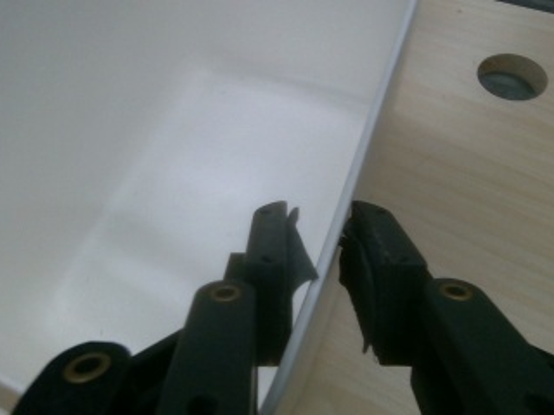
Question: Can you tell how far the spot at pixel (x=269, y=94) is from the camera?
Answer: around 28.7 cm

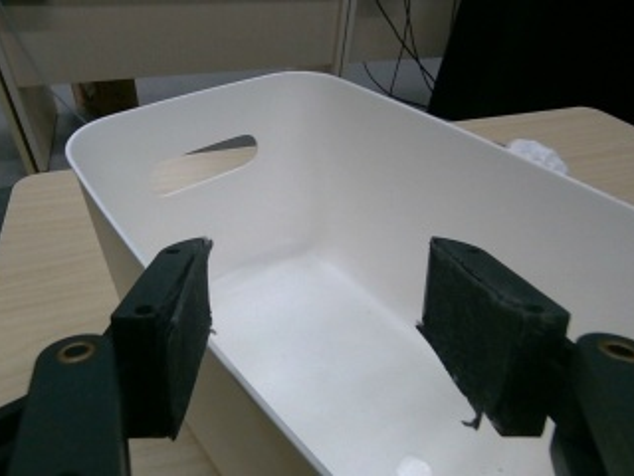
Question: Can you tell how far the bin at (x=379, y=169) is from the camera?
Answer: around 30.0 cm

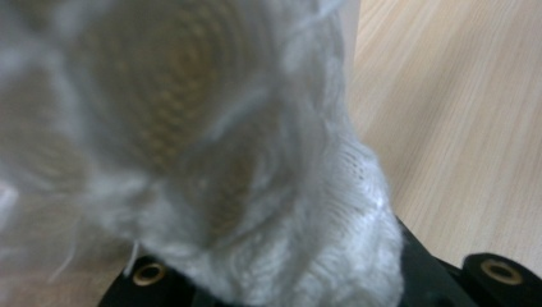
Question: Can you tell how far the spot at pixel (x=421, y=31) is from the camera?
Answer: around 22.0 cm

